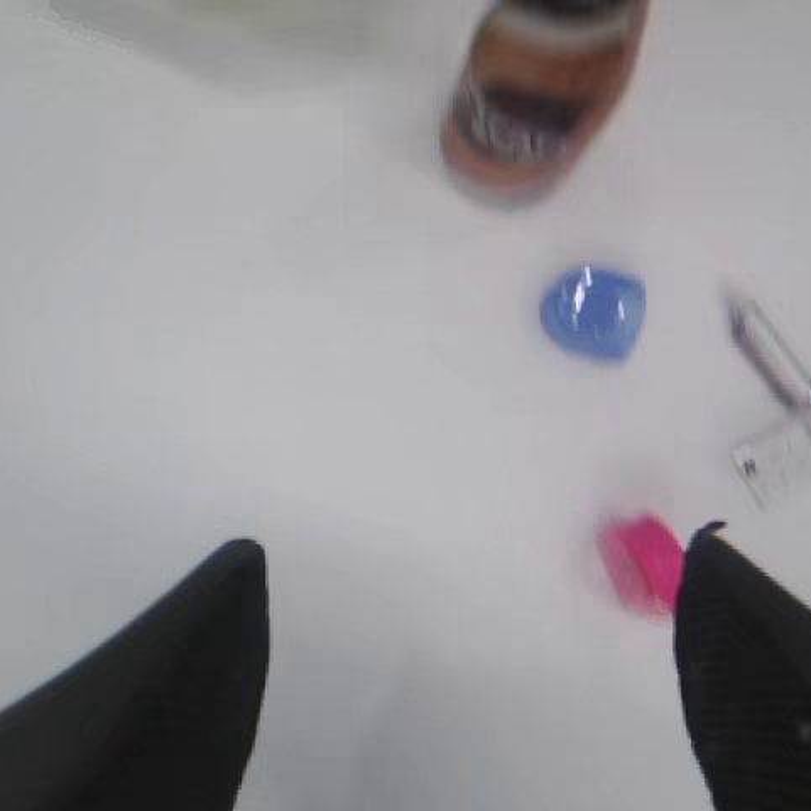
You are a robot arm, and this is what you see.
Can you tell me the distance from the gripper's fingers to the blue sharpener located at (x=593, y=313)? Answer in a sentence.

That's about 219 mm.

Distance from the end of the fingers to the pink sharpener located at (x=639, y=563), please. Tell me briefly.

Close to 183 mm.

fingertips to the bottle, full move in tool frame pls
Reply in plain English.

21 mm right, 61 mm up and 179 mm forward, relative to the hand.

